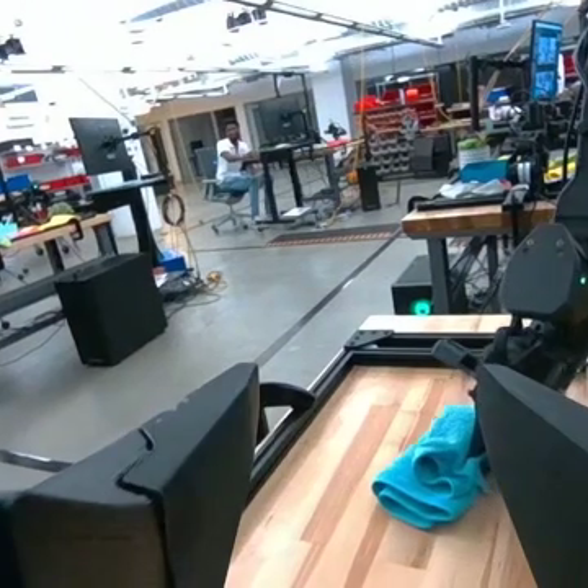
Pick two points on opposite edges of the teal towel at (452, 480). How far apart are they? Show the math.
True size: about 7.1 cm
Edges: (415, 443), (474, 503)
Apparent size = sqrt((474 - 415)^2 + (503 - 443)^2) = 84 px
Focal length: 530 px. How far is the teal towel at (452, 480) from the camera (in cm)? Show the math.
Depth = focal length * true size / apparent size = 530 * 7.1 / 84 = 44.8 cm
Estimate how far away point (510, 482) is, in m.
0.09
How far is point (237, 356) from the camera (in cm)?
297.8
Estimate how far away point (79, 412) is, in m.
2.66
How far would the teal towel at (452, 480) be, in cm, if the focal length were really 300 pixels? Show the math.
Depth = focal length * true size / apparent size = 300 * 7.1 / 84 = 25.4 cm
